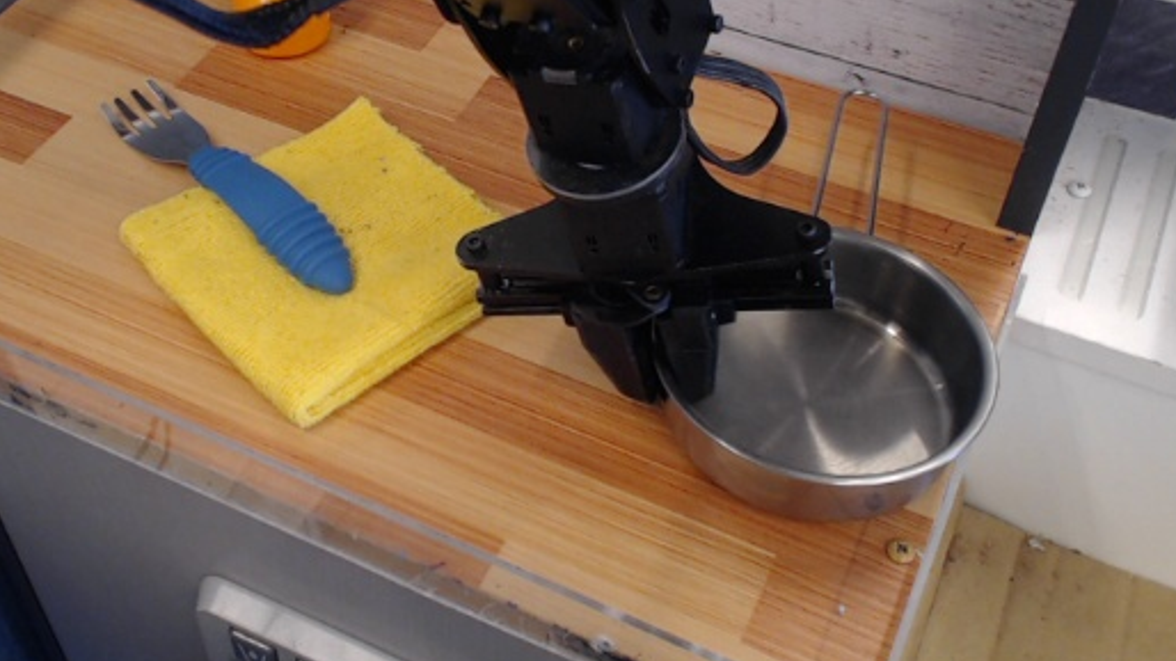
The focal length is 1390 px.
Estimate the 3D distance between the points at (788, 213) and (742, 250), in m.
0.016
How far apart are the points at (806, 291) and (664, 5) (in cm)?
10.9
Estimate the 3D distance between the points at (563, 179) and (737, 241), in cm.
5.9
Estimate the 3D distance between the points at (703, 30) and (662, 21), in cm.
2.1
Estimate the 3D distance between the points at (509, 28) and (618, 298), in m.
0.099
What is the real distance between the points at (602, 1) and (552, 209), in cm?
11.7
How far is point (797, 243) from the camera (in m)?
0.366
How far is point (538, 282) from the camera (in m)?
0.403
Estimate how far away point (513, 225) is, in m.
0.395
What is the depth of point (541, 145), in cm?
34.2
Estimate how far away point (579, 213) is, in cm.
35.6
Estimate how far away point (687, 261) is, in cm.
37.2
